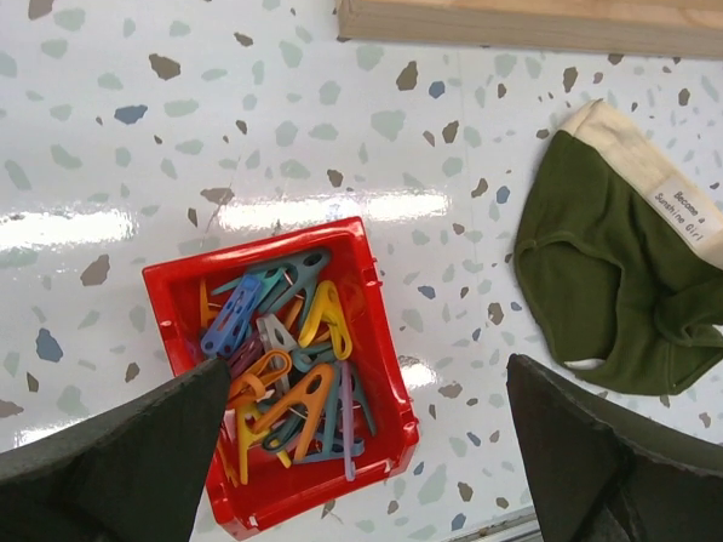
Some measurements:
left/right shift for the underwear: right 22 cm
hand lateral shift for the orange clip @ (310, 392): left 4 cm
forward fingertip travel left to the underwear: 22 cm
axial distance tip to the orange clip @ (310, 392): 7 cm
